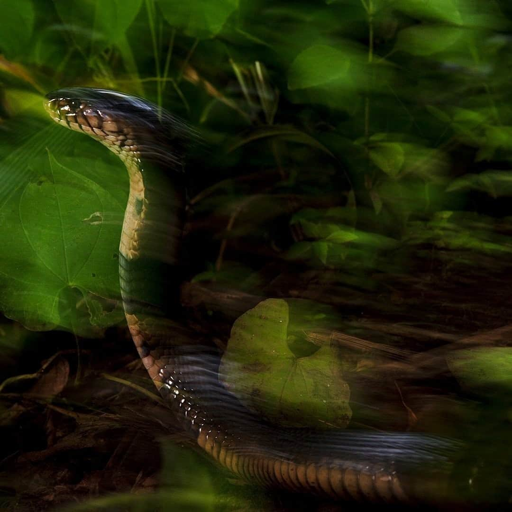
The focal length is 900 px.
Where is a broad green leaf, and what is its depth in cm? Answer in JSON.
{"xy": [283, 369], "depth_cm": 45.4}
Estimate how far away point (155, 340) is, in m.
0.468
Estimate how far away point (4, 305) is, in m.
0.498
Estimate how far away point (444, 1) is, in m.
0.455
